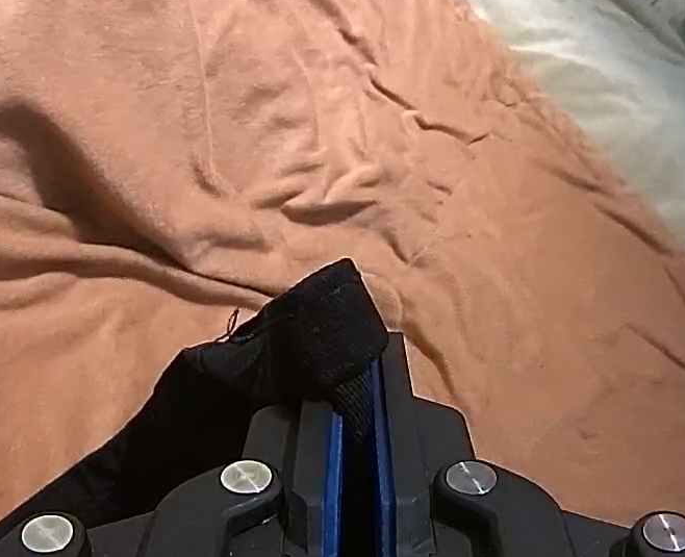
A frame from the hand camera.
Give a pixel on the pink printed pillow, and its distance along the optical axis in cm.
This image doesn't seem to have a pink printed pillow in it.
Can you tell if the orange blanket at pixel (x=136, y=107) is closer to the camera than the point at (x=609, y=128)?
yes
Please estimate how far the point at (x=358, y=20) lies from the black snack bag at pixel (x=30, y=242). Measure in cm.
I can't spot any black snack bag.
